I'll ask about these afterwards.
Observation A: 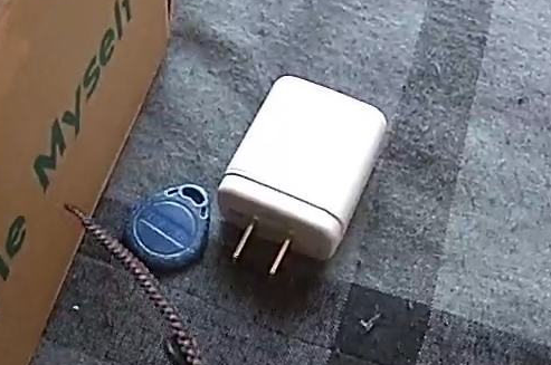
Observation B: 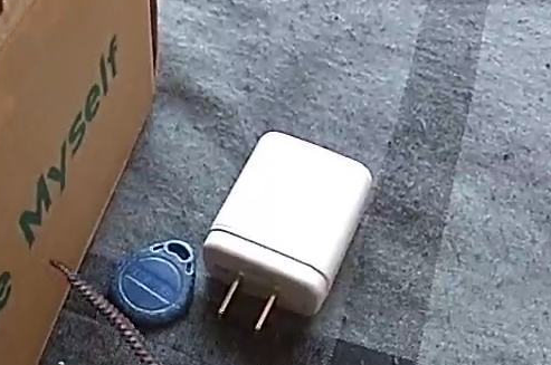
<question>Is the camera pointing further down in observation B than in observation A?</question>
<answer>No</answer>
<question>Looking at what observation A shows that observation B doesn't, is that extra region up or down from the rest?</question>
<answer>Down</answer>
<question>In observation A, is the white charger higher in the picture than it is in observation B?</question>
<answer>Yes</answer>
